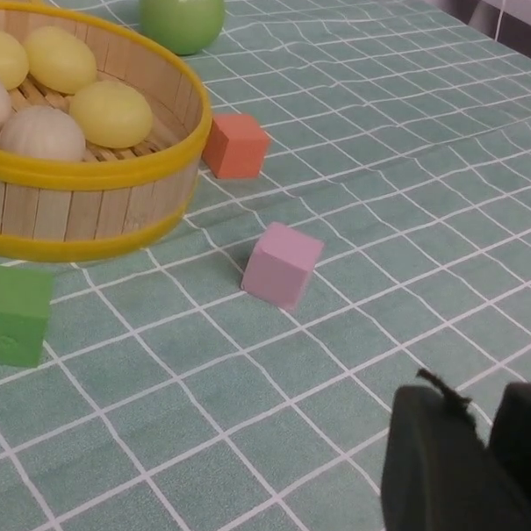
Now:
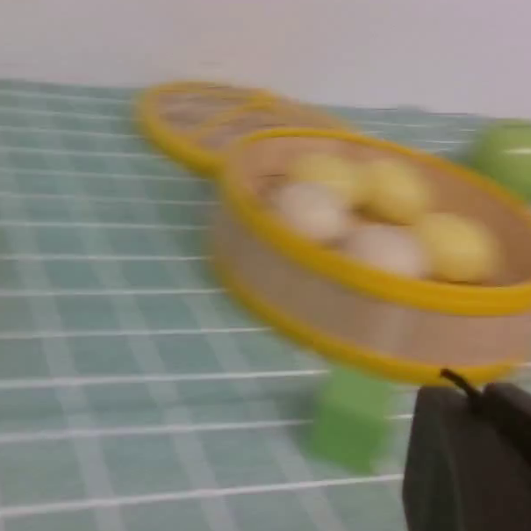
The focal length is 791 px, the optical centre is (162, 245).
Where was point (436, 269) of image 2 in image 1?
[96, 141]
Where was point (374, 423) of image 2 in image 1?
[29, 320]
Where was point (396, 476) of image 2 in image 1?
[62, 359]
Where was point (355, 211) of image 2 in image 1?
[16, 88]
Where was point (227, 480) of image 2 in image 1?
out of view
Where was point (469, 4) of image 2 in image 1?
out of view
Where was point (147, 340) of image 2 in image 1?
out of view
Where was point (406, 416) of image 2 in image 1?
[75, 296]
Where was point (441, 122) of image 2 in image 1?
out of view
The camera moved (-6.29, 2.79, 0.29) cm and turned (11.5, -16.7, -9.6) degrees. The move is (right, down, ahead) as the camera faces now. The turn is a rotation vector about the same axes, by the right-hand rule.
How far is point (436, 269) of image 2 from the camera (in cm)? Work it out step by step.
Same point in image 1: (96, 141)
Lens distortion: small
Corrected for the turn = (96, 141) rotated by (-11.5, 16.7, 9.6) degrees = (334, 310)
Disparity in x = 334 − 436 = -102 px
Pixels from centre = 334 − 162 = 172 px
Depth = (focal length × move right − pixels from centre × move ahead) ÷ disparity = (791 × (-6.29) − 172 × 0.29) ÷ (-102) = (-4975.39 − 49.88) ÷ (-102) = -5025.27 ÷ (-102) = 49.3 cm
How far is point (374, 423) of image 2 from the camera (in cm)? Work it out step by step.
Same point in image 1: (29, 320)
Lens distortion: small
Corrected for the turn = (29, 320) rotated by (-11.5, 16.7, 9.6) degrees = (236, 480)
Disparity in x = 236 − 374 = -138 px
Pixels from centre = 236 − 162 = 74 px
Depth = (focal length × move right − pixels from centre × move ahead) ÷ disparity = (791 × (-6.29) − 74 × 0.29) ÷ (-138) = (-4975.39 − 21.46) ÷ (-138) = -4996.85 ÷ (-138) = 36.2 cm
